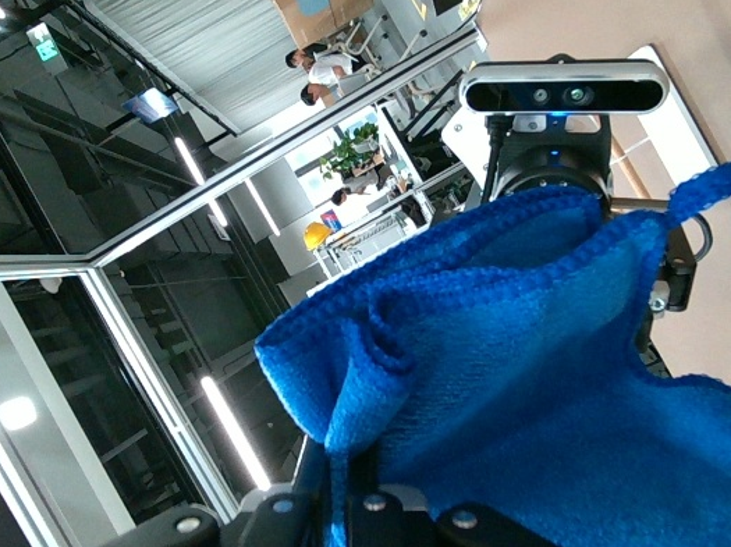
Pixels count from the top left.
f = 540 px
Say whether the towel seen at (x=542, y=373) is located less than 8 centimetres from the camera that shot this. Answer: nope
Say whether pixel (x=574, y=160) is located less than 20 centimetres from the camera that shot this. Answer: nope
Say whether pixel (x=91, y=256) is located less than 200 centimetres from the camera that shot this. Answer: yep
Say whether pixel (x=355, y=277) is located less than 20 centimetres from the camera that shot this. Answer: yep
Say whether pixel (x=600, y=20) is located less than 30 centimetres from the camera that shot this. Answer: nope
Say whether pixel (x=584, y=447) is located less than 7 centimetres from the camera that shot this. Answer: nope
